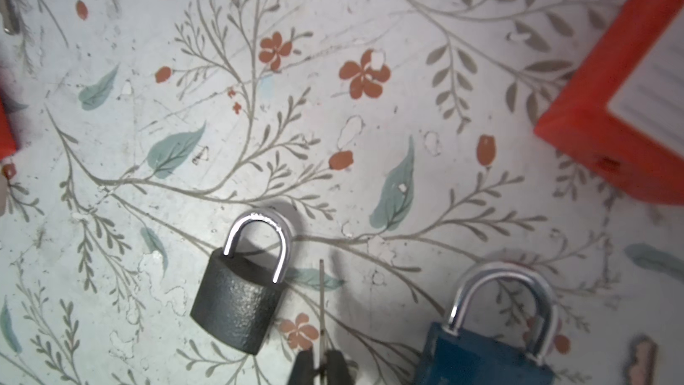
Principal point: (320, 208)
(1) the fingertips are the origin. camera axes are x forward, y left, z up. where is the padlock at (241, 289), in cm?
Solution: (1.1, 2.9, 2.1)
